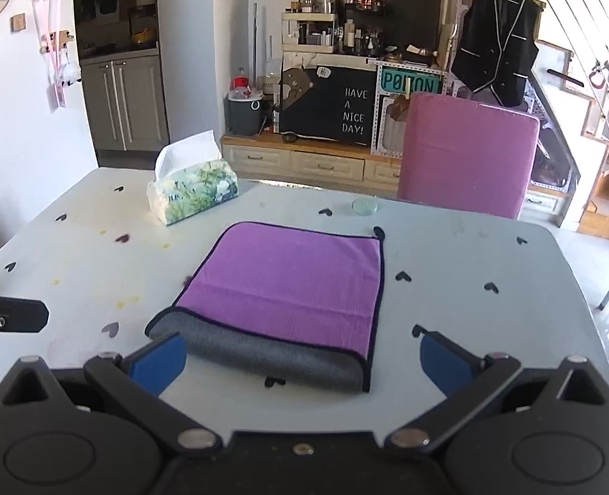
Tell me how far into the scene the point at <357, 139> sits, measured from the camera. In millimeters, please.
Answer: The depth of the point at <357, 139> is 2241 mm.
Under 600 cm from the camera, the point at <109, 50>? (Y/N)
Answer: Y
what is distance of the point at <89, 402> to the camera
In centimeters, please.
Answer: The camera sees the point at <89, 402> at a depth of 7.6 cm.
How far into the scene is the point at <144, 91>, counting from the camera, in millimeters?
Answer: The range from the camera to the point at <144, 91> is 2313 mm.
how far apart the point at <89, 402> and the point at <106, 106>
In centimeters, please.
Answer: The straight-line distance between the point at <89, 402> and the point at <106, 106> is 305.3 cm.
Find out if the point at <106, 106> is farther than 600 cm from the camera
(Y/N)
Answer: N
